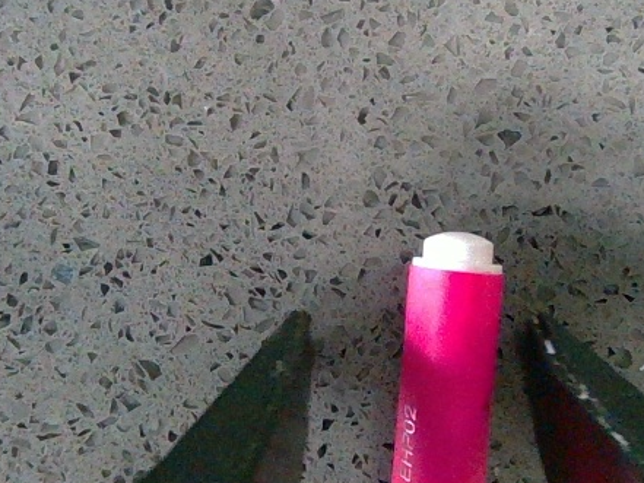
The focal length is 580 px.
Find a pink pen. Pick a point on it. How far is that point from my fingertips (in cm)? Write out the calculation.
Where the fingertips would meet: at (404, 333), depth ≈ 10.0 cm
Pink pen: at (449, 400), depth ≈ 8.8 cm
Forward = object depth - fingertip depth = 8.8 - 10.0 = -1.2 cm
Right of the fingertips ≈ 0.6 cm
Down from the fingertips ≈ 0.8 cm
Straight-line distance = √(forward² + right² + down²) = √((-1.2)² + 0.6² + 0.8²) = 1.6 cm
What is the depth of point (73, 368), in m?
0.104
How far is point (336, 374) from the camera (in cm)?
10.1
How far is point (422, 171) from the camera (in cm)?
10.2
